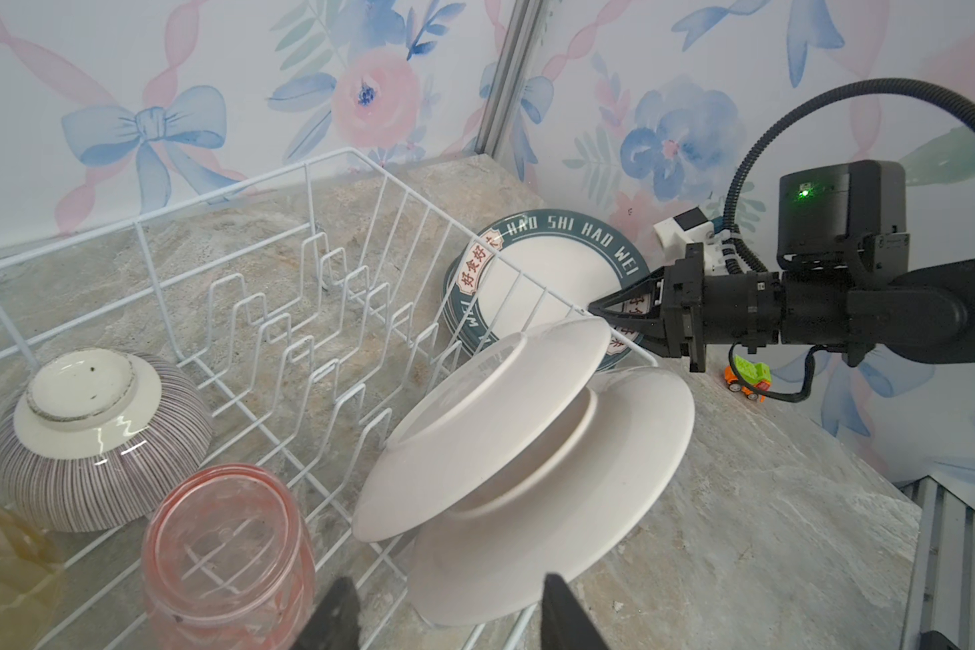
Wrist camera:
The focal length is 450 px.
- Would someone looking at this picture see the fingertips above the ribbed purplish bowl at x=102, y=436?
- no
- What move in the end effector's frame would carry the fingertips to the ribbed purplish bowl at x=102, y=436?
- left by 18.7 cm, down by 6.5 cm and forward by 13.8 cm
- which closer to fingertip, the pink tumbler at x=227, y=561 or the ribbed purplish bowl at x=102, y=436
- the pink tumbler
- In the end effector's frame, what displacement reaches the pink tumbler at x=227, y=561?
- left by 9.2 cm, down by 7.6 cm and forward by 7.2 cm
